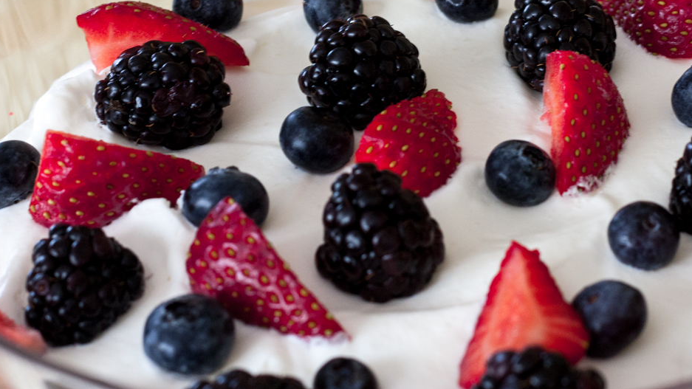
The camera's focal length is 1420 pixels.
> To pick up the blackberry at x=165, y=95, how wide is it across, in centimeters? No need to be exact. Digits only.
2
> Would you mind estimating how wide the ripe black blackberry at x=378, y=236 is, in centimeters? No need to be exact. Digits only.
2
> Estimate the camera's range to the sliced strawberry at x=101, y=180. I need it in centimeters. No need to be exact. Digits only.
25
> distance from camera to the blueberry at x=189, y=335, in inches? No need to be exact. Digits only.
9
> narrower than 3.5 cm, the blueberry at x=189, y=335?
yes
